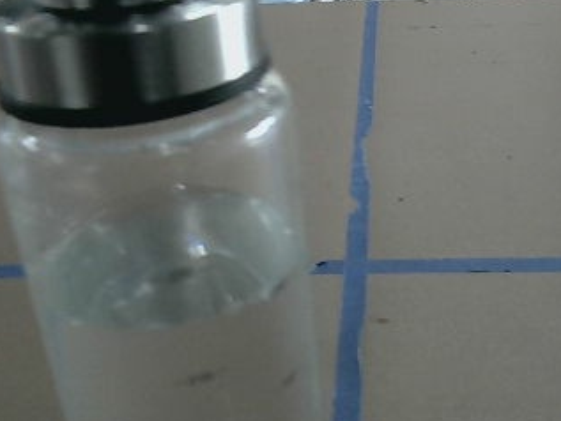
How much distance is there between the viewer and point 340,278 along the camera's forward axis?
1.167 feet

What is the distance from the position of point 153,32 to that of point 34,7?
0.025m

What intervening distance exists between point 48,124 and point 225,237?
0.038 m

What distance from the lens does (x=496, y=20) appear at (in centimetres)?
63.7

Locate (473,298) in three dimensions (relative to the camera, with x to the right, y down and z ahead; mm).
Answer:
(80, 36, 337)

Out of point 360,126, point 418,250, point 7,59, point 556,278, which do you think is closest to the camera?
point 7,59

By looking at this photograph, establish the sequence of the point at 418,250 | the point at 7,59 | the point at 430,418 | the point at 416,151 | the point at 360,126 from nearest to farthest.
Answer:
1. the point at 7,59
2. the point at 430,418
3. the point at 418,250
4. the point at 416,151
5. the point at 360,126

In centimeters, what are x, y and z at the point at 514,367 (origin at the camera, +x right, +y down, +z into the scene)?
(8.6, 5.8, 30.0)

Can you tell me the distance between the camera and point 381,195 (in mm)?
414

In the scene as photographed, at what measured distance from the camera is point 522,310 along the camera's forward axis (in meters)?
0.326

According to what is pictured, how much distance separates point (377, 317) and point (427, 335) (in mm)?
22

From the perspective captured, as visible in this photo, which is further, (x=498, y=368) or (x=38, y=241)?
(x=498, y=368)

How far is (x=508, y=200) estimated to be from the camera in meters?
0.399

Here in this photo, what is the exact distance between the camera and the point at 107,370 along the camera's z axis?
0.167 metres

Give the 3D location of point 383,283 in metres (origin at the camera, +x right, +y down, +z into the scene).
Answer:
(0.044, 0.031, 0.350)

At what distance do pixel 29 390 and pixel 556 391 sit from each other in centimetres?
19.1

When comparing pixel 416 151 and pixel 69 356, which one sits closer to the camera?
pixel 69 356

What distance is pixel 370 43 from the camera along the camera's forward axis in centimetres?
61.2

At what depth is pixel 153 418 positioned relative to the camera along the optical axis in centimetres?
17.2

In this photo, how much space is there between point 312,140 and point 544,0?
12.51 inches

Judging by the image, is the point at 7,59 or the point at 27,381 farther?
the point at 27,381

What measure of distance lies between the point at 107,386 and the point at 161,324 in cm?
2.1

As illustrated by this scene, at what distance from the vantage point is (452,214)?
1.286 ft
